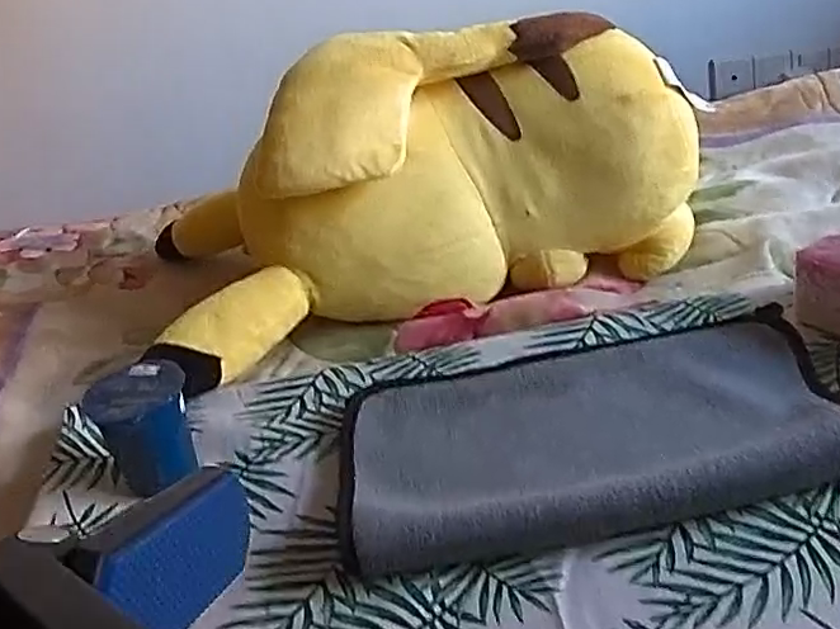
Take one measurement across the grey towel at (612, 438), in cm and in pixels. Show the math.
Actual size ≈ 29.0 cm
Opposite edges: (341, 493), (830, 395)
Size in pixels = sqrt((830 - 341)^2 + (493 - 395)^2) = 499 px
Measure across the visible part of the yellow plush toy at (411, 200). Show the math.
Actual size ≈ 22.2 cm
Opposite edges: (369, 33), (437, 300)
Size in pixels = sqrt((437 - 369)^2 + (300 - 33)^2) = 276 px
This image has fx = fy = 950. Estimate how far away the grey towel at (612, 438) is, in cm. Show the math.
Distance from the camera = focal length * actual size / size in pixels = 950 * 29.0 / 499 = 55.2 cm
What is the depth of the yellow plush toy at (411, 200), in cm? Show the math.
Distance from the camera = focal length * actual size / size in pixels = 950 * 22.2 / 276 = 76.4 cm
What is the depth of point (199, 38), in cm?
164.5
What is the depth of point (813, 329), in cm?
64.6
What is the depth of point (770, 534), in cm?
46.6
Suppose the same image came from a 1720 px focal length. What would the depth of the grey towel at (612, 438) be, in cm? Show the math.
Distance from the camera = focal length * actual size / size in pixels = 1720 * 29.0 / 499 = 100.0 cm
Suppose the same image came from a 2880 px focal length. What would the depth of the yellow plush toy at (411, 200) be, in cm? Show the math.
Distance from the camera = focal length * actual size / size in pixels = 2880 * 22.2 / 276 = 231.7 cm
